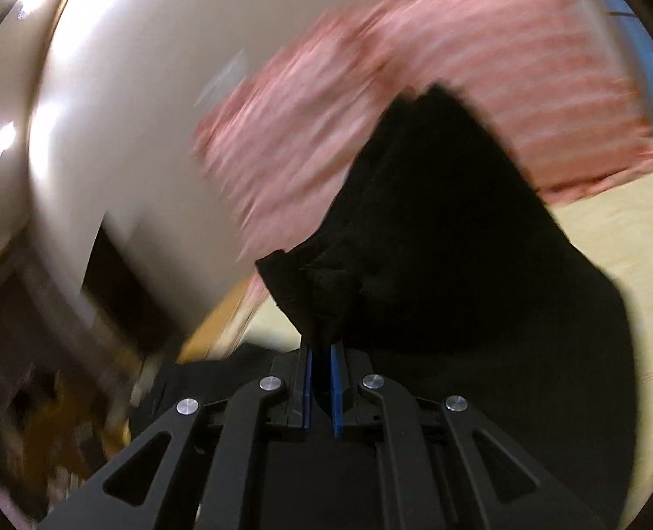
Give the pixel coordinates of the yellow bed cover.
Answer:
[616,223]

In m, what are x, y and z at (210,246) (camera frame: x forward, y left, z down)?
(0.825, 0.383, -0.062)

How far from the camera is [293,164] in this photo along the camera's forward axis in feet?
1.502

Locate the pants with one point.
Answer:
(451, 250)

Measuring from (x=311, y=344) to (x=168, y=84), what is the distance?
2.706 feet

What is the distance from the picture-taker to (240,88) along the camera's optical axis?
1.611ft

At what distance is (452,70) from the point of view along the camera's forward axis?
0.265 metres

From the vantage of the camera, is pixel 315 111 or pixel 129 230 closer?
pixel 315 111

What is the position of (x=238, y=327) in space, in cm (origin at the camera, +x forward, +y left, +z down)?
(52.7, 18.3, 13.0)

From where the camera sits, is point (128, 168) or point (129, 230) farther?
point (129, 230)

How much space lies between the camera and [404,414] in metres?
0.061

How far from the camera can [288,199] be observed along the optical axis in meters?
0.485

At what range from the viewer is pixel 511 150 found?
0.897 ft

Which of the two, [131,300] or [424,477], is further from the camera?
[131,300]

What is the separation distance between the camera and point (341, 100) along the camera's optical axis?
388mm

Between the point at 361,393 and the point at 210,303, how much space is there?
1049 millimetres

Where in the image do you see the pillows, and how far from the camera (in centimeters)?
[364, 110], 38.2 centimeters

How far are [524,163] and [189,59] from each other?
772 millimetres

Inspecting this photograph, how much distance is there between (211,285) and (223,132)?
23.39 inches

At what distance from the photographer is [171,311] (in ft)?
3.827
